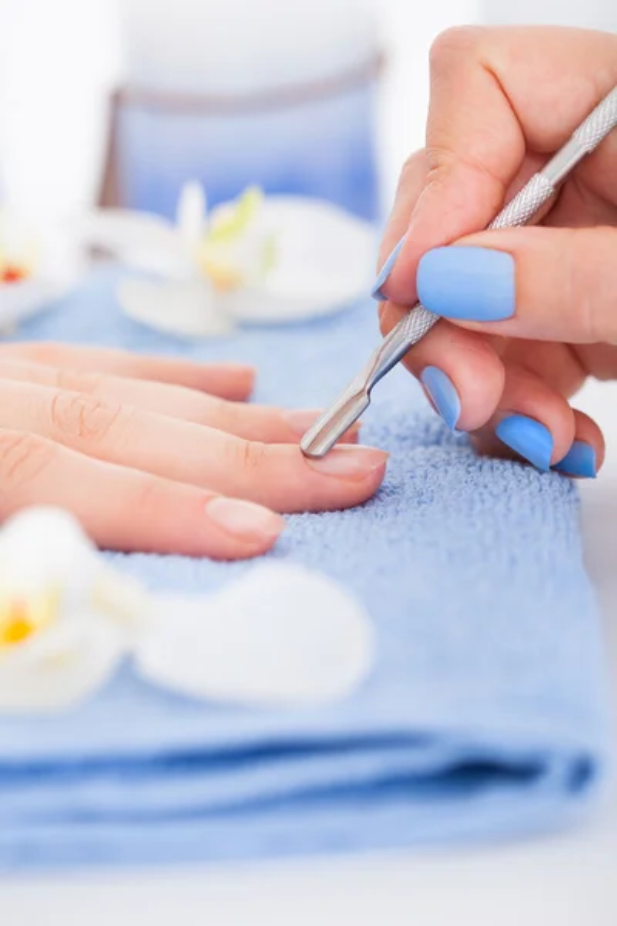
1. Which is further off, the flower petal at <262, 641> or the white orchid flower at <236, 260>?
The white orchid flower
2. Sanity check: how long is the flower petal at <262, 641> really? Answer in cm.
3.9 centimeters
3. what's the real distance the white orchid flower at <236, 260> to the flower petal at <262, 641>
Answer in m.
0.250 meters
